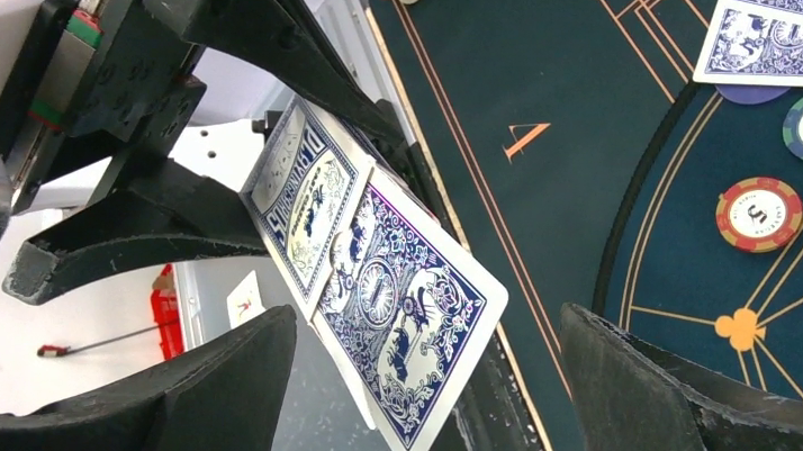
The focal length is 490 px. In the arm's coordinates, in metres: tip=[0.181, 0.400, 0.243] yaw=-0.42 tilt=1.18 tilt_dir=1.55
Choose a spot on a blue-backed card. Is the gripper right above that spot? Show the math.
Blue-backed card: at (411, 307)
Where the gripper would land: (422, 339)
Offset right in the picture ~ 0.007 m, ignoring height (the point only appears left of the landing spot because of the viewpoint)
Offset up in the picture ~ 0.009 m
Picture right, in the arm's axes = (cos(yaw), sin(yaw)) = (cos(-0.42), sin(-0.42)) = (0.913, -0.408)
Picture up, in the arm's axes = (-sin(yaw), cos(yaw)) = (0.408, 0.913)
Move = offset right * picture right + offset up * picture up = 0.007 * (0.913, -0.408) + 0.009 * (0.408, 0.913) = (0.010, 0.005) m
Goal = tip + move = (0.181, 0.400) + (0.010, 0.005) = (0.191, 0.405) m
Distance to move = sqrt(0.010**2 + 0.005**2) = 0.011 m
Lined up (within 0.02 m)? 0.011 < 0.02, so yes
